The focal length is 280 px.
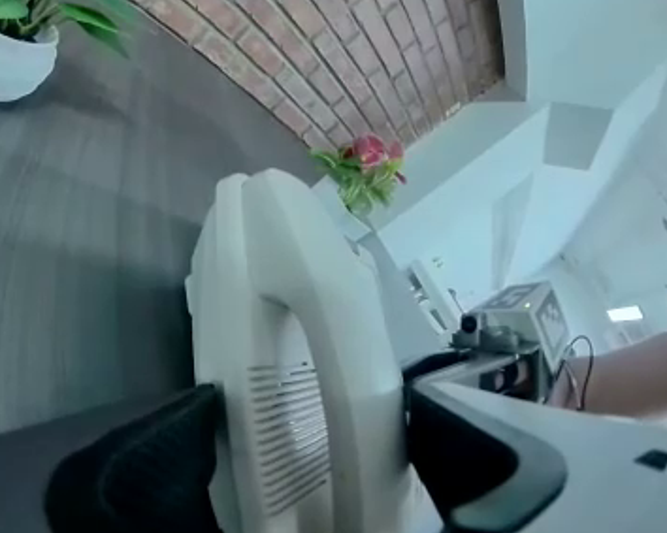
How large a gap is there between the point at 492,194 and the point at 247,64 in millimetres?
1030

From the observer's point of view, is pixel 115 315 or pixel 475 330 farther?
pixel 475 330

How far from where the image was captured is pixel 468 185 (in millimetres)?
936

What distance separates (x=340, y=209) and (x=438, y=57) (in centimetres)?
69.6

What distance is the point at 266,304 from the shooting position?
93 mm

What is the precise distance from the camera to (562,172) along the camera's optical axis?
132.9 cm

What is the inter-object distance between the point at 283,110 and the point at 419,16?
16.43 inches

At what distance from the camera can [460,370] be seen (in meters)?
0.209

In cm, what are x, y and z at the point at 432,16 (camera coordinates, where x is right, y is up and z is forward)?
(26.2, 62.0, 54.7)

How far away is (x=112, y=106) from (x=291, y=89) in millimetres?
525

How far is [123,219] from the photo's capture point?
0.136 meters

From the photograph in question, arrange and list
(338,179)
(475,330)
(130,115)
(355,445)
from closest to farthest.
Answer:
(355,445)
(130,115)
(475,330)
(338,179)

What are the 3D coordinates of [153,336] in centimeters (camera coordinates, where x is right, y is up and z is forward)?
(-8.6, -3.5, 12.0)

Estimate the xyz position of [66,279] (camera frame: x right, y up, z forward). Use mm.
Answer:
(-116, -8, 94)

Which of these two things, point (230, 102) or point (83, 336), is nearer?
point (83, 336)

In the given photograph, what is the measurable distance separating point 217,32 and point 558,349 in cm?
70.8

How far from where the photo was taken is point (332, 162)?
31.2 centimetres

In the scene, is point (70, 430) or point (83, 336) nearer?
point (70, 430)

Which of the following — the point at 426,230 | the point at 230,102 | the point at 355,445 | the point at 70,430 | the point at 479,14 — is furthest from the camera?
the point at 426,230

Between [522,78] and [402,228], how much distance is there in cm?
63.5

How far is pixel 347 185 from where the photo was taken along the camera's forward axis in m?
0.310

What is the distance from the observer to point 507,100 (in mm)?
794

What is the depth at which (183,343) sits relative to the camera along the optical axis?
0.435 ft
